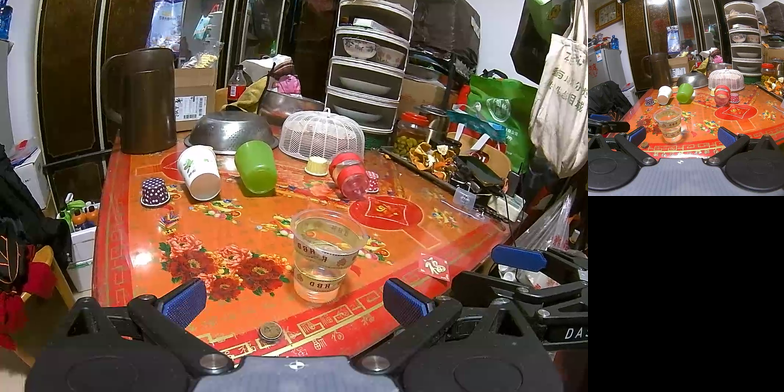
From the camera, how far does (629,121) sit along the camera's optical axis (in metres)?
0.397

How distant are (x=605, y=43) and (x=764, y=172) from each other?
1.846m

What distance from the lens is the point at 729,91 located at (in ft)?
1.394

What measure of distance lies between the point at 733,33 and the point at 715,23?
768 mm

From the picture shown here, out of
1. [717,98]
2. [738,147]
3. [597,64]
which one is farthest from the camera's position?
[597,64]

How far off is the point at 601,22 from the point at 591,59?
103.2 centimetres

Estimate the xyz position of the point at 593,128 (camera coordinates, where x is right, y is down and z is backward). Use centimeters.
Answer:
(-11.8, 3.8, -10.3)

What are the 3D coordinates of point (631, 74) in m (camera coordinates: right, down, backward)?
(-0.697, -0.313, -1.311)

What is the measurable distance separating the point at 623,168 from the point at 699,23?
4.796 ft

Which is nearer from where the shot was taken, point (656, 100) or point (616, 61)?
point (656, 100)

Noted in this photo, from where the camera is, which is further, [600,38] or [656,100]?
[600,38]

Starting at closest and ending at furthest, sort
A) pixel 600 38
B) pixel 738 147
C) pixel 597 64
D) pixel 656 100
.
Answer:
pixel 738 147 → pixel 656 100 → pixel 597 64 → pixel 600 38

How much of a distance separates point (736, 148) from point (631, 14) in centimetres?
162.1

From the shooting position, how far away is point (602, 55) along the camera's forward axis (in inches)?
42.88

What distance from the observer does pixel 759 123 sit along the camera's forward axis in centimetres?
28.6

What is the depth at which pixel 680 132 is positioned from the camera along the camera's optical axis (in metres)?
0.284

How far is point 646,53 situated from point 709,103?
1121mm

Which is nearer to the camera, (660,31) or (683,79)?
(683,79)

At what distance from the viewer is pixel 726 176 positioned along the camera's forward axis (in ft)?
0.141

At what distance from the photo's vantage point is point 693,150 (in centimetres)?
24.4

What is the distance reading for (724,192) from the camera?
0.106 ft

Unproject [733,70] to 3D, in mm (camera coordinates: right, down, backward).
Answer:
(269, -157, -584)

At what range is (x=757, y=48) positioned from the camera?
0.545 m
